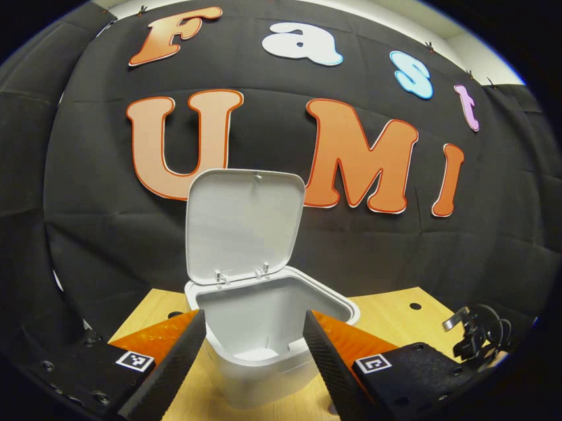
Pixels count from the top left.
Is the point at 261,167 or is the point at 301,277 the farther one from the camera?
The point at 261,167.
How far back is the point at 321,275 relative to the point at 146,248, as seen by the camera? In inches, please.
4.8 inches.
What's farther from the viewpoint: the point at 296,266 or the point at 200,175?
The point at 296,266.
